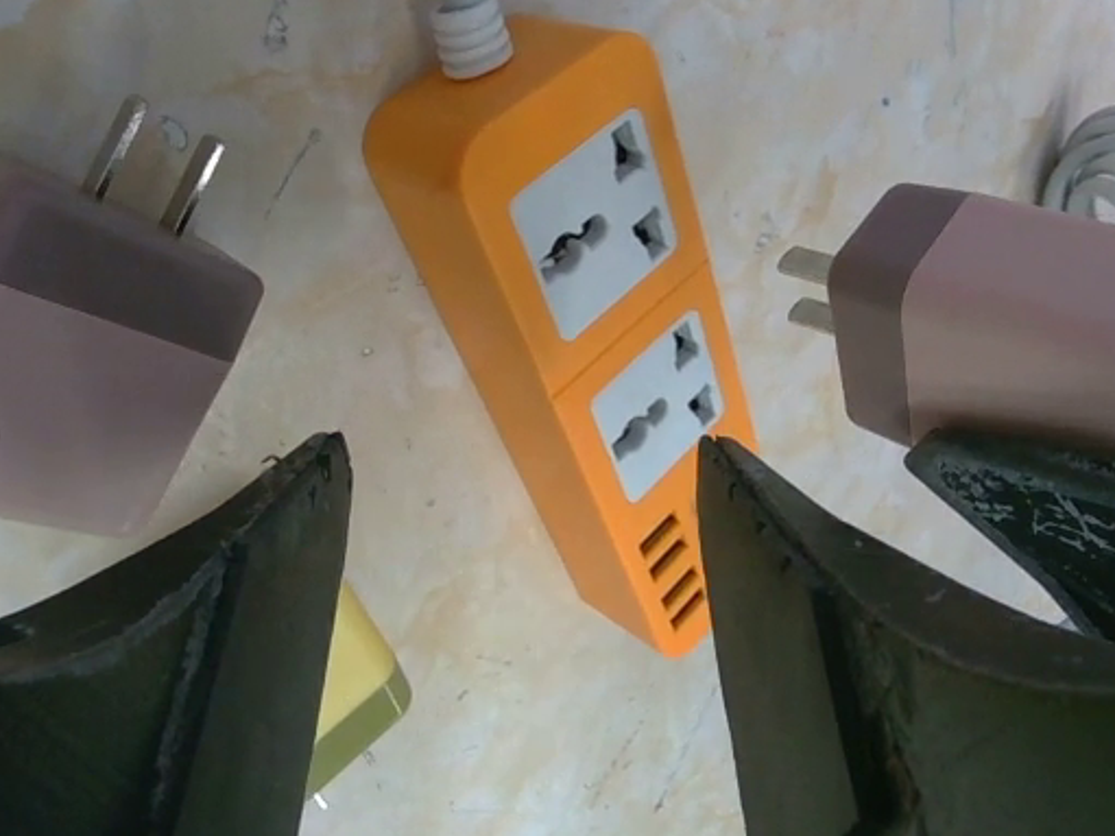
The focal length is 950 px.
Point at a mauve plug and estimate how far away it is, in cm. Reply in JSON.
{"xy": [1011, 306], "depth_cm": 12.7}
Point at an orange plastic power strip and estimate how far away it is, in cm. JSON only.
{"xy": [463, 140], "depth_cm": 15.4}
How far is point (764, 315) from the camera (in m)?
0.276
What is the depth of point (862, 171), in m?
0.286
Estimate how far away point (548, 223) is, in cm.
16.9
